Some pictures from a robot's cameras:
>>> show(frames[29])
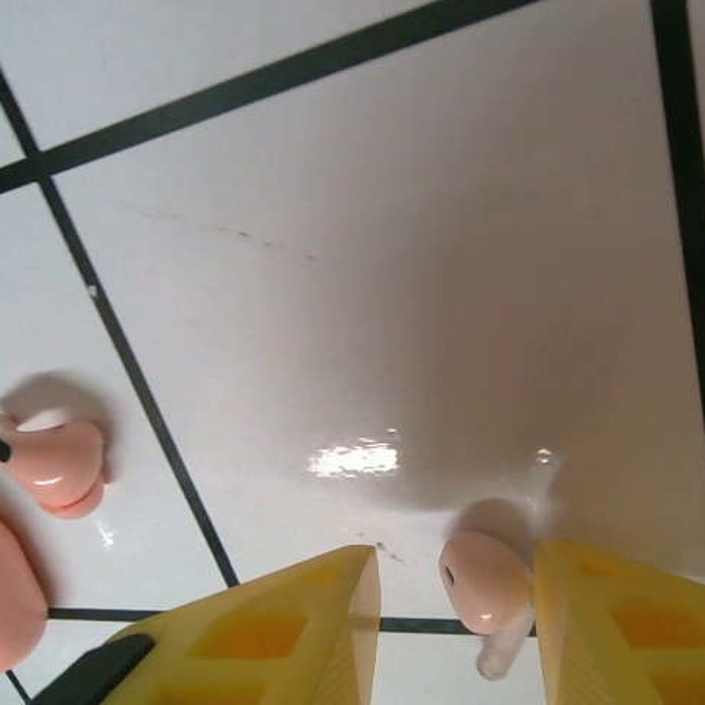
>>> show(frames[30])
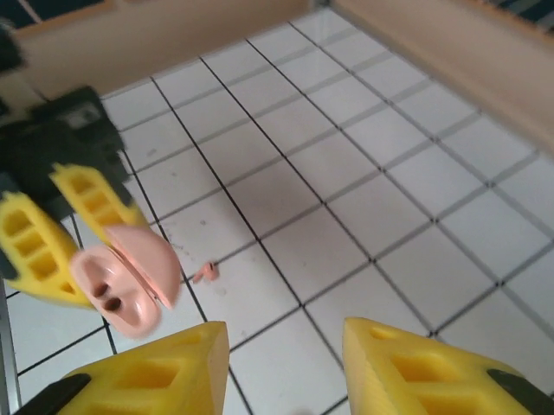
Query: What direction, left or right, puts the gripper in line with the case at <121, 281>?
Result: left
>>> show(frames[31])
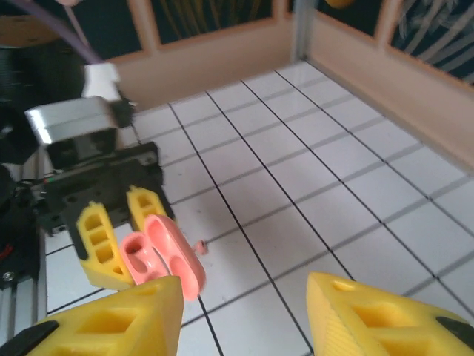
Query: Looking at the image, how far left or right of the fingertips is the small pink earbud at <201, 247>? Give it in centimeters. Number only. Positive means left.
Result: 5.6
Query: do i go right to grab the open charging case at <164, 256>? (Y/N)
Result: N
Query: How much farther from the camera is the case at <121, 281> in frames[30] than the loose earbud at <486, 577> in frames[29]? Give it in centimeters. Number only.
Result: 5.8
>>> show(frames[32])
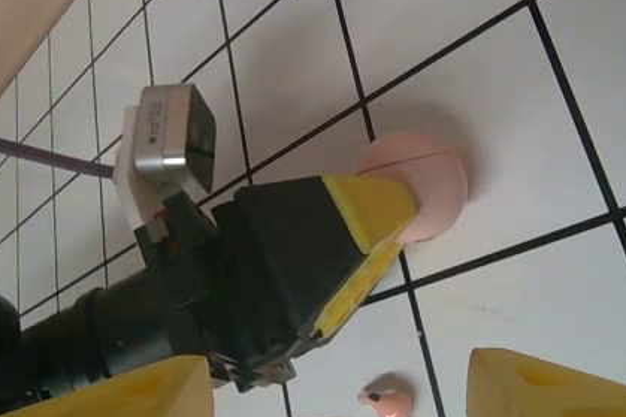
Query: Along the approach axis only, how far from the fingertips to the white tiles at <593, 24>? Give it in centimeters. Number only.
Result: 16.9
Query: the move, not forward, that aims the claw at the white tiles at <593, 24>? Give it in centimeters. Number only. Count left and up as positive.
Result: -10.6, 1.7
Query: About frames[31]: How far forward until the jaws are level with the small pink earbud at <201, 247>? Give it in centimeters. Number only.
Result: 28.3
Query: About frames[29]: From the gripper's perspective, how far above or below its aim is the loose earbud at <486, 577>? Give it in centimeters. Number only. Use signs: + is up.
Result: -0.3
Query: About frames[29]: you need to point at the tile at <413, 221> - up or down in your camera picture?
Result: up
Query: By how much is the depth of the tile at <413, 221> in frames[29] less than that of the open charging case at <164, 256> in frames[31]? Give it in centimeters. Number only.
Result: 10.5
